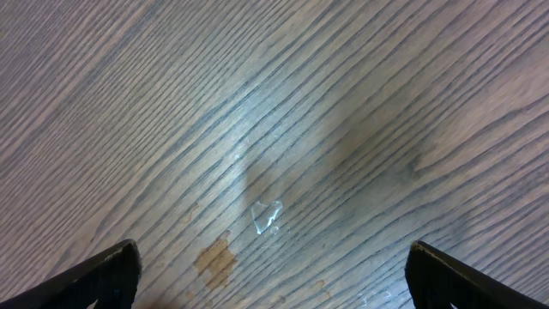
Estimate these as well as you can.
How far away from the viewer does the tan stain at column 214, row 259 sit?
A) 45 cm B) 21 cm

B) 21 cm

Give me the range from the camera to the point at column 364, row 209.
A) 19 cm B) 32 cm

A) 19 cm

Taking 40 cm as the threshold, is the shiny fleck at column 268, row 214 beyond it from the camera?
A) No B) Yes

A) No

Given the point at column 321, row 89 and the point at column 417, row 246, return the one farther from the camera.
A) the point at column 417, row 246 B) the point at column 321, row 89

B) the point at column 321, row 89

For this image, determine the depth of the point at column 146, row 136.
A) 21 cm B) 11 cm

A) 21 cm

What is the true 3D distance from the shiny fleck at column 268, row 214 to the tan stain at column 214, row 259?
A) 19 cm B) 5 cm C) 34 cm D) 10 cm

B) 5 cm

